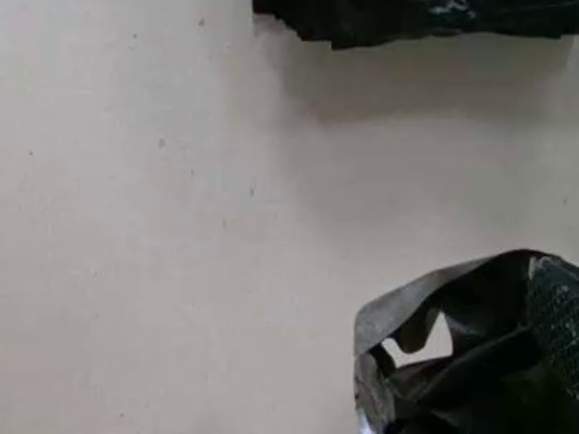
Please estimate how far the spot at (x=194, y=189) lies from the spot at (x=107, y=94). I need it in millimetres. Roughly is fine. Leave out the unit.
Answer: 96
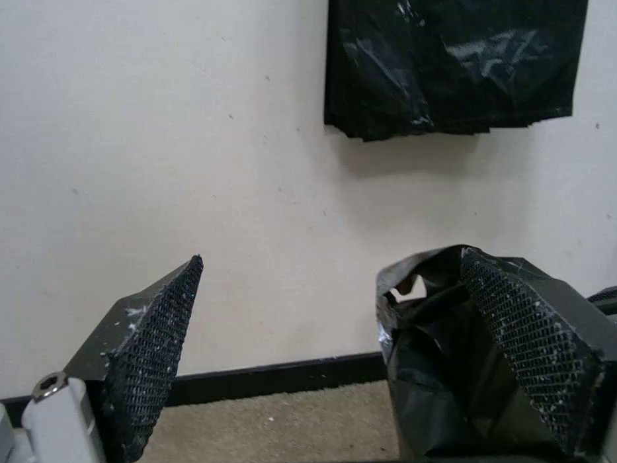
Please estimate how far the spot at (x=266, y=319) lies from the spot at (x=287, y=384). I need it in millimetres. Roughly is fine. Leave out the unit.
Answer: 123
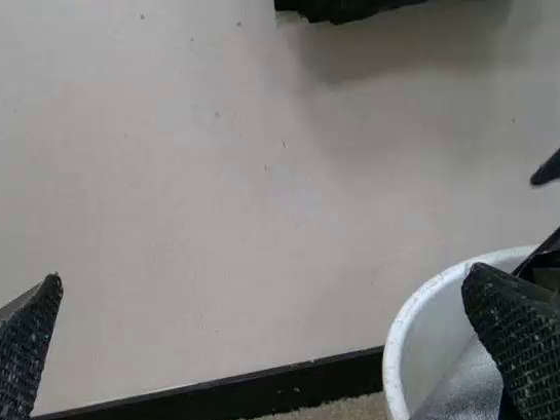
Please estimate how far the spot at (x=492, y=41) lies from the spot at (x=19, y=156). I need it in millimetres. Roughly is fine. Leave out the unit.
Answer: 570
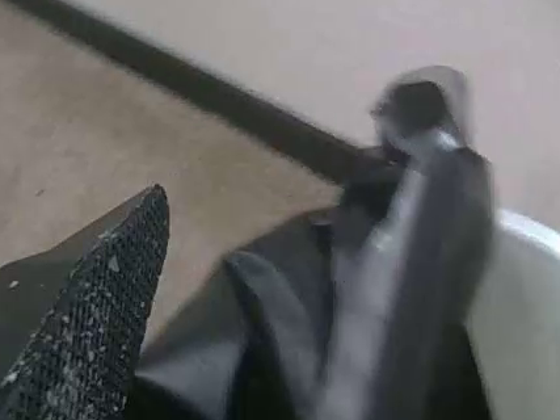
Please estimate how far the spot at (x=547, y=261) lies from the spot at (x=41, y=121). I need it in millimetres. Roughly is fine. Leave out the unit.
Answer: 783
